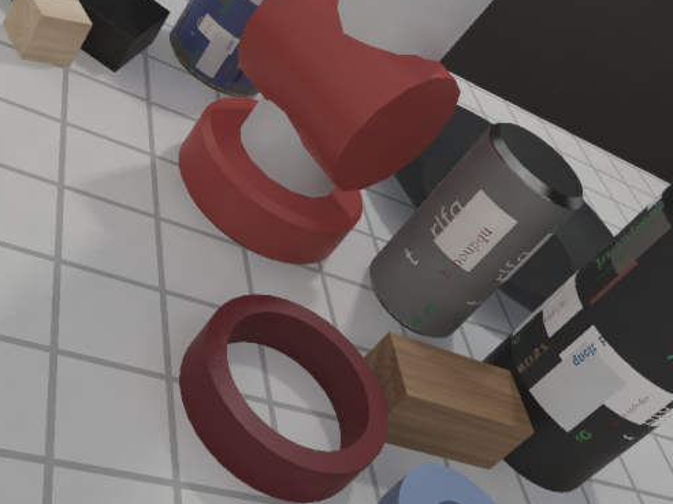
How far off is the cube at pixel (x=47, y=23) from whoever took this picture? 483 mm.
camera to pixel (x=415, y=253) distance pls 512 mm.
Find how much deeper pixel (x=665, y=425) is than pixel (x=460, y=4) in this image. 204 mm.
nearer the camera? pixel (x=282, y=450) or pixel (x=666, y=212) Pixel (x=282, y=450).
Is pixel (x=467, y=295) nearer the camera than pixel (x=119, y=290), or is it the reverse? Pixel (x=119, y=290).
